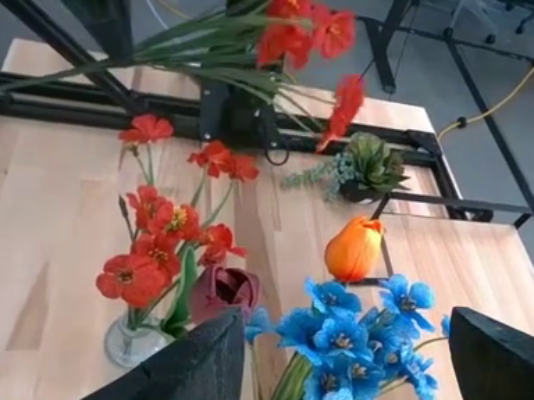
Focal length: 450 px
Operator: Suppose the image were accidentally flipped top-to-bottom. On which side of centre would the vase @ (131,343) then be, right or left?
Robot: left
Operator: Does dragging the vase rightward take it away from the middle of the image?
Robot: no
